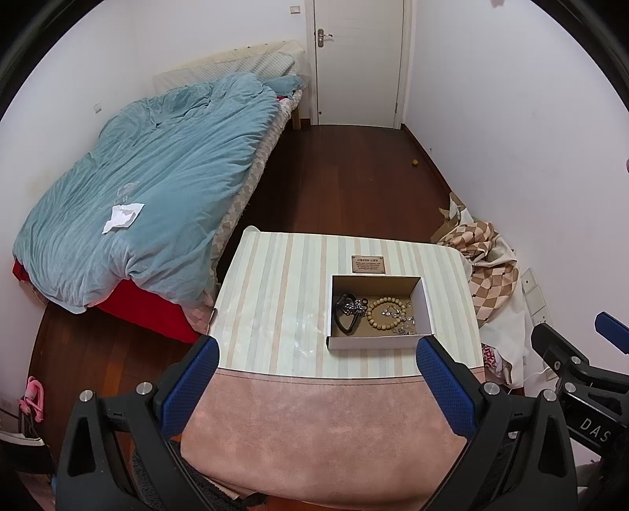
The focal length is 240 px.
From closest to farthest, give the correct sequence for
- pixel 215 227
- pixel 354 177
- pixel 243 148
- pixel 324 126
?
pixel 215 227, pixel 243 148, pixel 354 177, pixel 324 126

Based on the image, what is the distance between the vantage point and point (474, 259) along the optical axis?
81.3 centimetres

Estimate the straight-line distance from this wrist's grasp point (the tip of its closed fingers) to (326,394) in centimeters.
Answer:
30.6

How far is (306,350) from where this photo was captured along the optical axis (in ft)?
1.395

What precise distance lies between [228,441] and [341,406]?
21.1cm

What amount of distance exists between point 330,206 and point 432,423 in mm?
1214

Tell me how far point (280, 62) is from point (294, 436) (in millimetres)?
2352

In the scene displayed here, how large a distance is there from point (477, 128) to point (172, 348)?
1813 millimetres

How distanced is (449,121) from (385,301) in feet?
4.715

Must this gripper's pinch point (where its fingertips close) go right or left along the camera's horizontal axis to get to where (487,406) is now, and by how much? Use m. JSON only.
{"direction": "right", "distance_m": 0.058}

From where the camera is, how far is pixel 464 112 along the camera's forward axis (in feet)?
3.242

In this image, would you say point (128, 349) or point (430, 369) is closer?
point (430, 369)

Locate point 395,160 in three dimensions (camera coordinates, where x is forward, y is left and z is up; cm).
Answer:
(170.0, -62.6, 83.4)

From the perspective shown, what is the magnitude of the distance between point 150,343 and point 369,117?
255.9 cm

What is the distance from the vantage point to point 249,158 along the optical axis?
2.477ft

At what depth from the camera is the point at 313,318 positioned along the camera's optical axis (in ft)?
1.519

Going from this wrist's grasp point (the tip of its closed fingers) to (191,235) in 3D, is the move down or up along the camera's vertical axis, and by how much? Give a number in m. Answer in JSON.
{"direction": "up", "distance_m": 0.103}

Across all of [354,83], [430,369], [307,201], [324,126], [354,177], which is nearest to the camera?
[430,369]

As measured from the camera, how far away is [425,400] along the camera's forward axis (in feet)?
1.157

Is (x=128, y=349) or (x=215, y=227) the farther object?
(x=128, y=349)

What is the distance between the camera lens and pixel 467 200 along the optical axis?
1151 millimetres

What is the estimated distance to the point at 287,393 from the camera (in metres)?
0.376

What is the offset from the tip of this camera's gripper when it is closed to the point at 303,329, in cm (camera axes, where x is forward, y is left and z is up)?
(32.0, 2.4, -8.4)

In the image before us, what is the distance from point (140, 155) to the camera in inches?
31.62

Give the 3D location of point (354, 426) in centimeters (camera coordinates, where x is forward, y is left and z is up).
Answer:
(33.7, -6.4, -26.8)

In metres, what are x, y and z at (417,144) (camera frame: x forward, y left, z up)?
(1.785, -0.890, 1.076)
